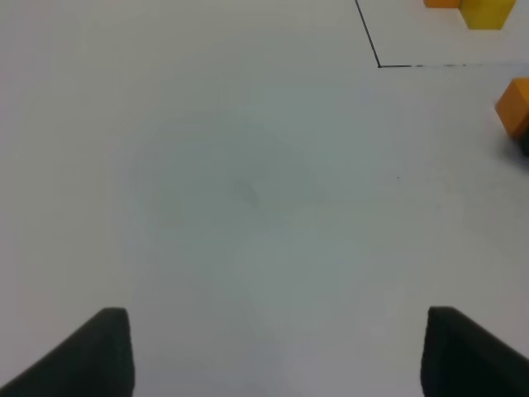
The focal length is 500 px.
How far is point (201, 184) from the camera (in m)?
0.41
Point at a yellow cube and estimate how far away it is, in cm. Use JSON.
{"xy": [482, 14], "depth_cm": 54.6}
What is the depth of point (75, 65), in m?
0.48
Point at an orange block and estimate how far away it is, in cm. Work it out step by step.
Location: (513, 103)
Edges: (512, 81), (512, 137)
Apparent span = 137 − 81 = 56 px
True span ≈ 5.1 cm
Depth = focal length × true span ÷ apparent span = 500 × 5.1 ÷ 56 = 45.5 cm
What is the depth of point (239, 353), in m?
0.33
